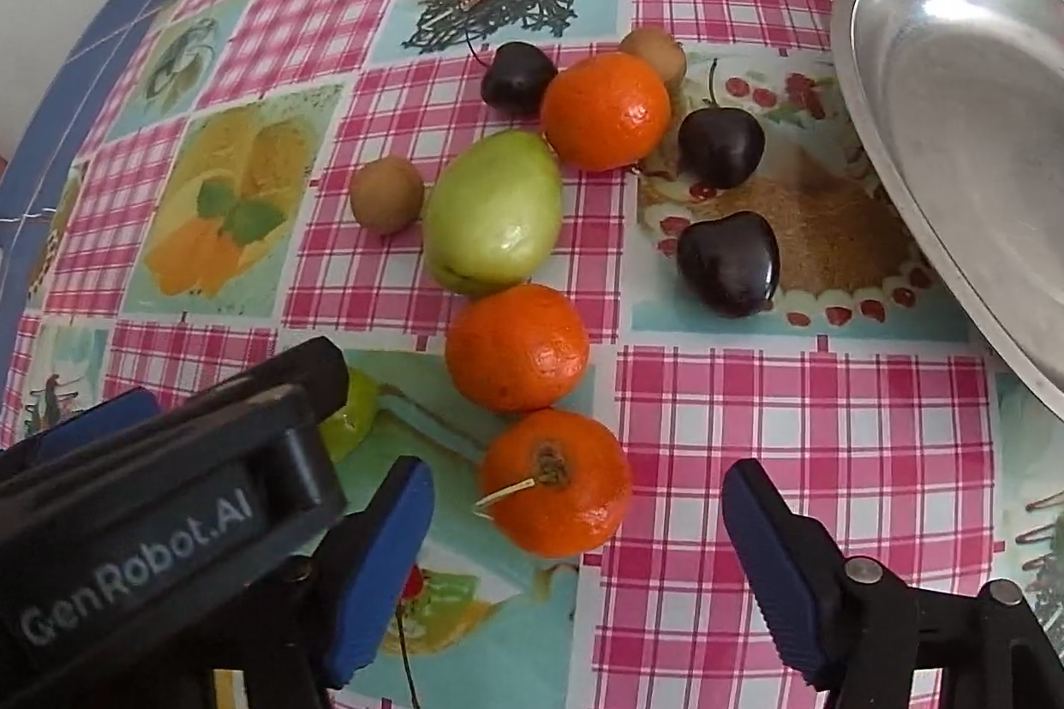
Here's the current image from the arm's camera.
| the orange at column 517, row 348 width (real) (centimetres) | 4 |
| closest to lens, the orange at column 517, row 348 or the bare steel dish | orange |
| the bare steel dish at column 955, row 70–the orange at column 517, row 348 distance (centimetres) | 22 |
